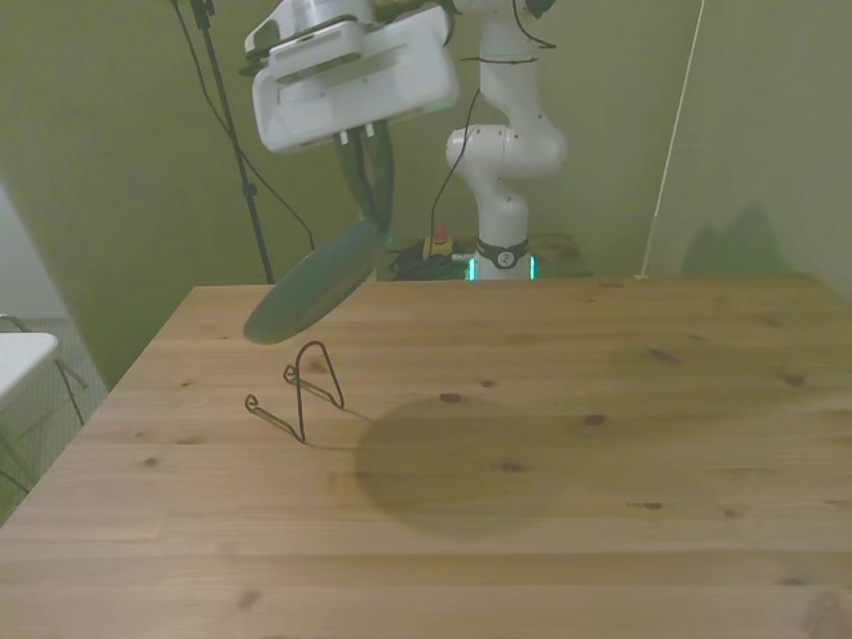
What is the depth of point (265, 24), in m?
0.48
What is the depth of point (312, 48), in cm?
48.4
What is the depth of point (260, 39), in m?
0.48
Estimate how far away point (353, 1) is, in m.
0.45
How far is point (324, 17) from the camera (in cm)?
45.0
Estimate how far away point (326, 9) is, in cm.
44.9
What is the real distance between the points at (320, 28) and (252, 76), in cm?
8.7
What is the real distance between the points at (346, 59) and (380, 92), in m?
0.05
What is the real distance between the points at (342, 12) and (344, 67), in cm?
4.5
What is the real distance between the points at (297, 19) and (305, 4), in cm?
1.4
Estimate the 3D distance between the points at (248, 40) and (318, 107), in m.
0.09
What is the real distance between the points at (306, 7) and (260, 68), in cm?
7.6
